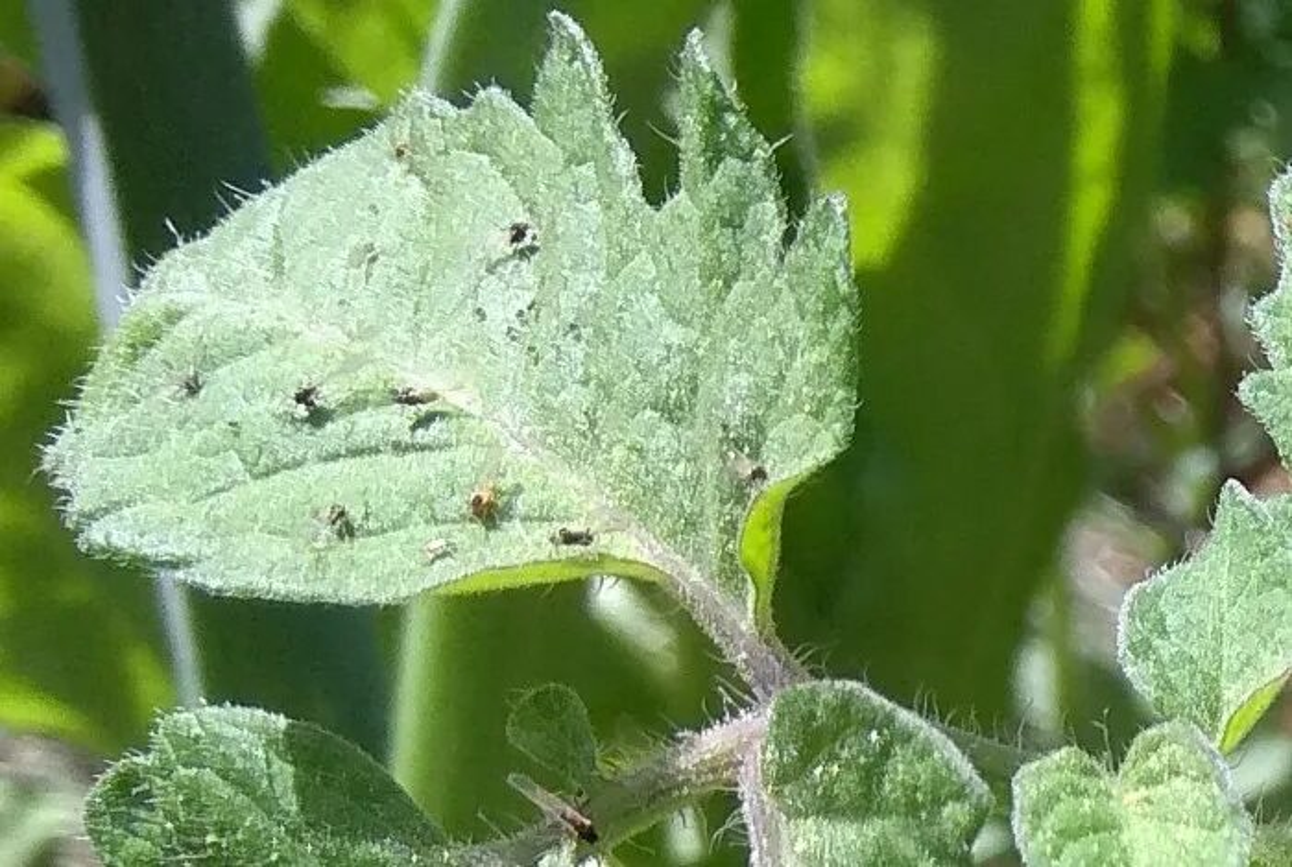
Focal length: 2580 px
the pale green leaf underside @ (493, 353) breadth (centimetres): 2
the winged fly on leaf @ (554, 808) to the pale green leaf underside @ (493, 353) dist (centimetres): 2
